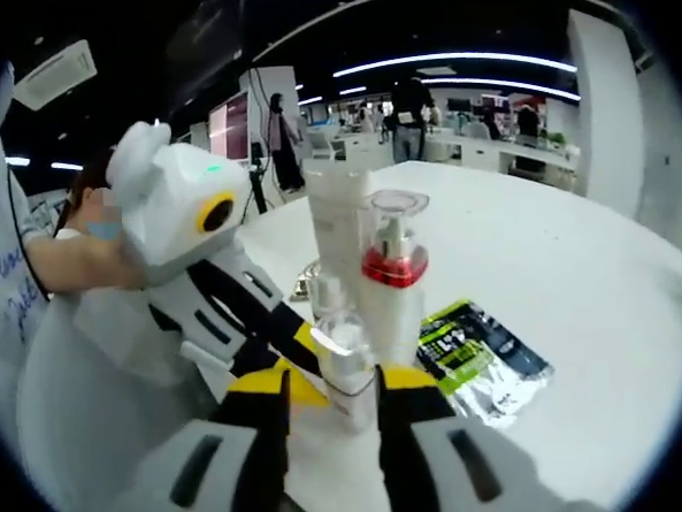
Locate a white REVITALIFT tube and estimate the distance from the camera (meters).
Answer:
(335, 213), 0.165 meters

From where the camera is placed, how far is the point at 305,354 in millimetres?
156

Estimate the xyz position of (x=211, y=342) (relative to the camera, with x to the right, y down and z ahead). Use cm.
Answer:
(-7.1, 4.8, 11.3)

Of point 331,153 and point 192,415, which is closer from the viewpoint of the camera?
point 192,415

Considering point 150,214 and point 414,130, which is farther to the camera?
point 414,130

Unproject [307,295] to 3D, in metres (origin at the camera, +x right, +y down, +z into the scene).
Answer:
(-0.046, 0.054, 0.328)

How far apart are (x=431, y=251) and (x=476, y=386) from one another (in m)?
0.25

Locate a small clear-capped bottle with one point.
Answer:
(343, 358)

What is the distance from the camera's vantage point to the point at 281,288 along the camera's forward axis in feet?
1.16

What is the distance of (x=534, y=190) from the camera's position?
0.65 m

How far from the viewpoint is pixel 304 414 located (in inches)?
7.08

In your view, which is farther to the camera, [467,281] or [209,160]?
[467,281]

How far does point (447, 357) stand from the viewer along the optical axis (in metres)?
0.21

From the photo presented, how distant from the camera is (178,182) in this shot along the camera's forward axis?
0.09m

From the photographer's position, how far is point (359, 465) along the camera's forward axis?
13.4 centimetres

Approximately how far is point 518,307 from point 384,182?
2.079 feet

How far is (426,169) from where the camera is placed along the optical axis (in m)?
0.93

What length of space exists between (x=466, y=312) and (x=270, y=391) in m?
0.25

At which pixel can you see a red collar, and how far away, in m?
[390,270], 0.143 m

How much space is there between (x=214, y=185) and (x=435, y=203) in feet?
1.89
